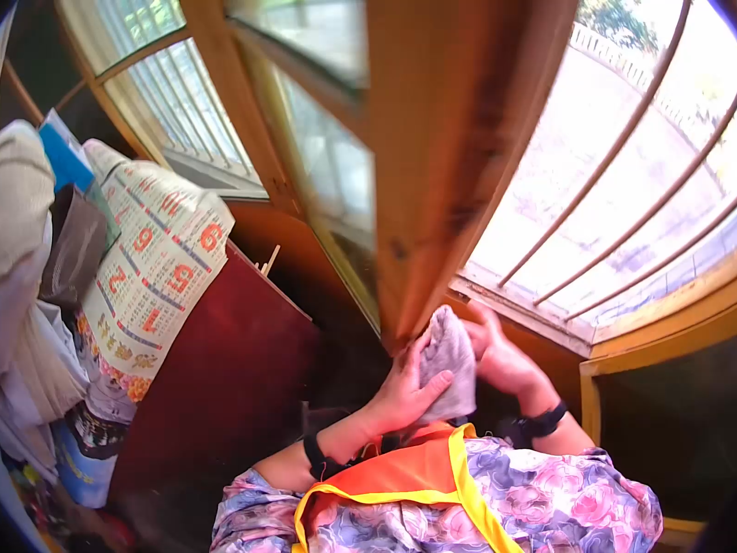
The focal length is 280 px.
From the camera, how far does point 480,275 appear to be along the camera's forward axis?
0.665 m

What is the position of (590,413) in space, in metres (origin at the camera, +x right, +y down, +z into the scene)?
(0.555, 0.350, 0.481)

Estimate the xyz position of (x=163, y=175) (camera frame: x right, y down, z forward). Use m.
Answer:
(-0.278, -0.134, 0.292)

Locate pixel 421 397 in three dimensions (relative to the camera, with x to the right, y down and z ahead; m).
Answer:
(0.065, 0.148, 0.320)

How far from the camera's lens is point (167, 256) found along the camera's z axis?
0.787ft

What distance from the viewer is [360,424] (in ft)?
1.025

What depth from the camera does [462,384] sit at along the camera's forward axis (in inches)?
12.32

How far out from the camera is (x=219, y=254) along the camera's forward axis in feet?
1.011

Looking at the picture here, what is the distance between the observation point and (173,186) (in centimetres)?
28.0

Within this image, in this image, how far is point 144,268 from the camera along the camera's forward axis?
232 millimetres

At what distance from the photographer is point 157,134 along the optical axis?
88.3cm

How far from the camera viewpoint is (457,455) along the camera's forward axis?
0.782 ft
